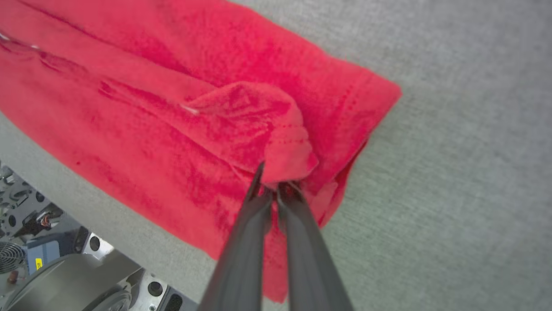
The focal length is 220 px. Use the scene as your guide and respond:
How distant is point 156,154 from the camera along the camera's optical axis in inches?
5.29

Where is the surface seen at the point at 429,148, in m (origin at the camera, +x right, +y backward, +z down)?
(0.070, -0.102, -0.003)

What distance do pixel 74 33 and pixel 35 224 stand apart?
1.707 feet

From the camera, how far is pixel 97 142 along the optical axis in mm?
142

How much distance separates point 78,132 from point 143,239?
0.279 feet

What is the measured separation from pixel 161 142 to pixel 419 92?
139 millimetres

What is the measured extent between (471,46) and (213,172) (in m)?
0.14

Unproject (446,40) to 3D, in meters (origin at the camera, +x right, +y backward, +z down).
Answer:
(0.076, -0.098, -0.051)

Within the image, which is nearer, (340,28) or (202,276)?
(340,28)

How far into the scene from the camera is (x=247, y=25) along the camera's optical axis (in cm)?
11.0

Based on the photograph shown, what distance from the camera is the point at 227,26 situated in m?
0.11

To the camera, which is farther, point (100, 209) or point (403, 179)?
point (100, 209)

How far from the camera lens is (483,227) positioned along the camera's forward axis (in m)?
0.10

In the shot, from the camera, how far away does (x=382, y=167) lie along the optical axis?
0.351 ft

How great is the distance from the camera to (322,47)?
0.11 m

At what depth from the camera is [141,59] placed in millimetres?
125

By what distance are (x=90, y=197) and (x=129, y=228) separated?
1.47 inches

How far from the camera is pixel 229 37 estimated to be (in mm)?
114

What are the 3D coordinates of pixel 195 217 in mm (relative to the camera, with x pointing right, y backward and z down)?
(-50, -136, 38)

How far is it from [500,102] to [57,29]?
0.25 metres
